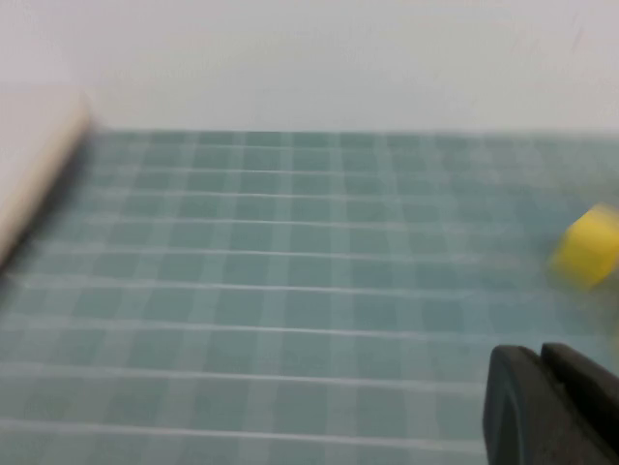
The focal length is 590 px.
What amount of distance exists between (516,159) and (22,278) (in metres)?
0.462

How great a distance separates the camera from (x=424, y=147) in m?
0.610

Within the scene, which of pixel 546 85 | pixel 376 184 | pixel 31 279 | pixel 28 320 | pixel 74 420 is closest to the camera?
pixel 74 420

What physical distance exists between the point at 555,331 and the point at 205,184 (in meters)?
0.320

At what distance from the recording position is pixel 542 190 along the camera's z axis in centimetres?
55.3

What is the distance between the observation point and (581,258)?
458 millimetres

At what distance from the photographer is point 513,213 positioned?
1.712 ft

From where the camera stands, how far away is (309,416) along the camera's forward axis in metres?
0.346

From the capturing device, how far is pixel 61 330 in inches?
15.38

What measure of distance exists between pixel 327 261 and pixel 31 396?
22.3 centimetres

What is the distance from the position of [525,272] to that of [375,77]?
25.6 centimetres

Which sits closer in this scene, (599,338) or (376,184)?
(599,338)

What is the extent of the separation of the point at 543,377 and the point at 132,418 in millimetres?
289

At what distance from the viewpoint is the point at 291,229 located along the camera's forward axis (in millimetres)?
494

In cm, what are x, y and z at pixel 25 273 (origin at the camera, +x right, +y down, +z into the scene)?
(-21.0, 2.4, 43.6)

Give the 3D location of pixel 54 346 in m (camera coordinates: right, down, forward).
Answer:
(-0.164, 0.068, 0.379)

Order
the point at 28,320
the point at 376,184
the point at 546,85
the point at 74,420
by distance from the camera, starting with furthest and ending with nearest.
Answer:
the point at 546,85, the point at 376,184, the point at 28,320, the point at 74,420

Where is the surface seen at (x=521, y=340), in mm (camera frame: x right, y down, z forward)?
(144, 68, 404)

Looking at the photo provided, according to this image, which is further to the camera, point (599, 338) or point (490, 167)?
point (490, 167)

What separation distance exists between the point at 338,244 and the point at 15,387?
250 mm

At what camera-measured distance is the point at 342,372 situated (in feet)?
1.228

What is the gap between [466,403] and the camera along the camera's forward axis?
0.361m

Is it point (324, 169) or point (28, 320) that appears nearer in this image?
point (28, 320)
